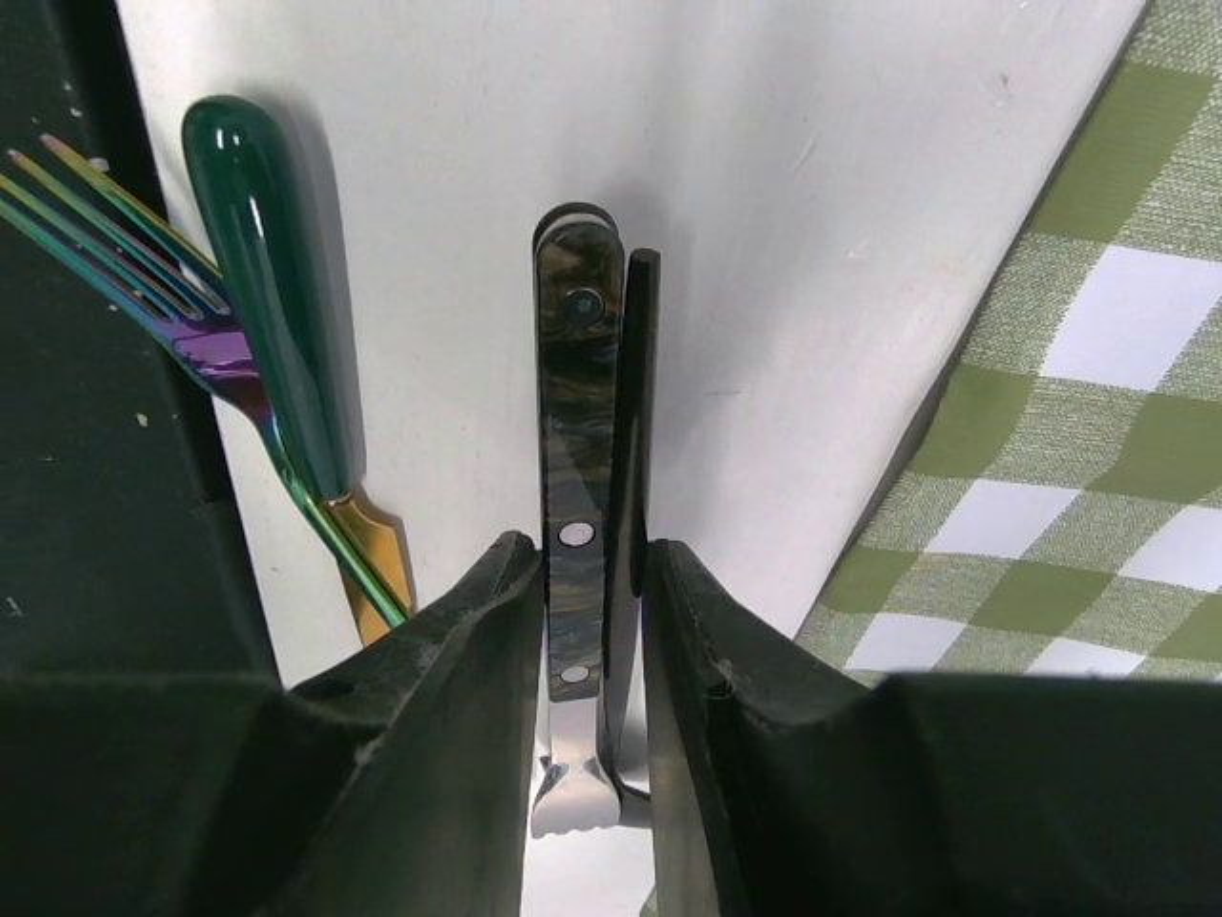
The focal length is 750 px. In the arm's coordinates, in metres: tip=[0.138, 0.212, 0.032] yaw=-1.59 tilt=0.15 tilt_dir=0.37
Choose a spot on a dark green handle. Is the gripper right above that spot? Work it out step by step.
Dark green handle: at (239, 163)
Going straight down, the gripper lands at: (593, 546)
Offset right in the image: about -0.051 m
Offset up in the image: about 0.072 m
Image right, in the arm's axes = (cos(yaw), sin(yaw)) = (cos(-1.59), sin(-1.59)) = (-0.019, -1.000)
Image up, in the arm's axes = (-sin(yaw), cos(yaw)) = (1.000, -0.019)
Move = offset right * image right + offset up * image up = -0.051 * (-0.019, -1.000) + 0.072 * (1.000, -0.019) = (0.073, 0.050) m
New position = tip + move = (0.138, 0.212) + (0.073, 0.050) = (0.211, 0.262) m
Distance to move = sqrt(0.073^2 + 0.050^2) = 0.088 m
Lined up (within 0.02 m)? 0.088 >= 0.02, so no
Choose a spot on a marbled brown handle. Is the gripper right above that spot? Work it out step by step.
Marbled brown handle: at (579, 253)
Going straight down, the gripper lands at: (593, 546)
Offset right in the image: about 0.000 m
Offset up in the image: about 0.067 m
Image right, in the arm's axes = (cos(yaw), sin(yaw)) = (cos(-1.59), sin(-1.59)) = (-0.019, -1.000)
Image up, in the arm's axes = (-sin(yaw), cos(yaw)) = (1.000, -0.019)
Move = offset right * image right + offset up * image up = 0.000 * (-0.019, -1.000) + 0.067 * (1.000, -0.019) = (0.067, -0.001) m
New position = tip + move = (0.138, 0.212) + (0.067, -0.001) = (0.205, 0.211) m
Distance to move = sqrt(0.067^2 + (-0.001)^2) = 0.067 m
Lined up (within 0.02 m)? 0.067 >= 0.02, so no
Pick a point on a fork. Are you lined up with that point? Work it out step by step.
Fork: at (107, 239)
Going straight down, the gripper lands at: (593, 546)
Offset right in the image: about -0.079 m
Offset up in the image: about 0.058 m
Image right, in the arm's axes = (cos(yaw), sin(yaw)) = (cos(-1.59), sin(-1.59)) = (-0.019, -1.000)
Image up, in the arm's axes = (-sin(yaw), cos(yaw)) = (1.000, -0.019)
Move = offset right * image right + offset up * image up = -0.079 * (-0.019, -1.000) + 0.058 * (1.000, -0.019) = (0.060, 0.078) m
New position = tip + move = (0.138, 0.212) + (0.060, 0.078) = (0.198, 0.290) m
Distance to move = sqrt(0.060^2 + 0.078^2) = 0.098 m
Lined up (within 0.02 m)? 0.098 >= 0.02, so no
